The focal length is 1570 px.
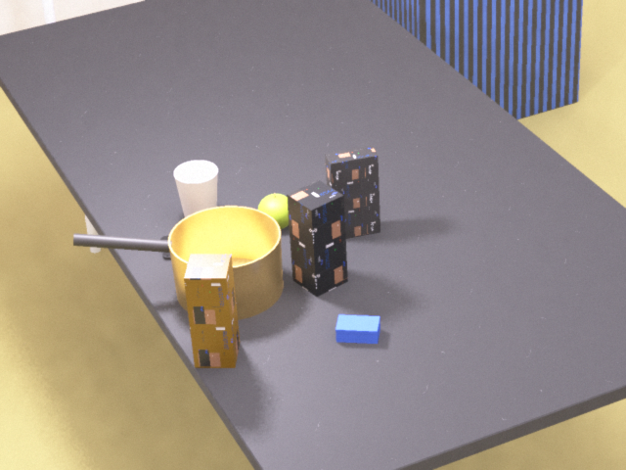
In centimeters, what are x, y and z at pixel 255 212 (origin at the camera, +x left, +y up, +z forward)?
(10.4, 4.0, 285.1)

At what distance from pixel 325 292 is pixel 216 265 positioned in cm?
30.3

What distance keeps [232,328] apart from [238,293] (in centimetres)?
12.8

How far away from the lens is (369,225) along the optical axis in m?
2.96

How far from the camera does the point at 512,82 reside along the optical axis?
4.47m

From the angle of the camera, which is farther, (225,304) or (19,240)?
(19,240)

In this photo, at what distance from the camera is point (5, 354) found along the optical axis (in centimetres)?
374.4

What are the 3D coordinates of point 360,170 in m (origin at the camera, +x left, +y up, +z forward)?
(-0.087, 0.118, 2.888)

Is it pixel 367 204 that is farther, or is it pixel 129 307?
pixel 129 307

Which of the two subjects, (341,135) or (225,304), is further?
(341,135)

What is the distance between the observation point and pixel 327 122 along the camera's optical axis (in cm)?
333.6

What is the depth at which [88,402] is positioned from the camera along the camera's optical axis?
140.83 inches

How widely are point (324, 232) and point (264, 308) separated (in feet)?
0.57

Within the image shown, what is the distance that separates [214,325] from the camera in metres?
2.60

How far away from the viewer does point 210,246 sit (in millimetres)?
2899

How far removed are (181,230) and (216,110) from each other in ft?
2.07

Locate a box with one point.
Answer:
(317, 237)

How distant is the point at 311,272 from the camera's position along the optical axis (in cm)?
279.1
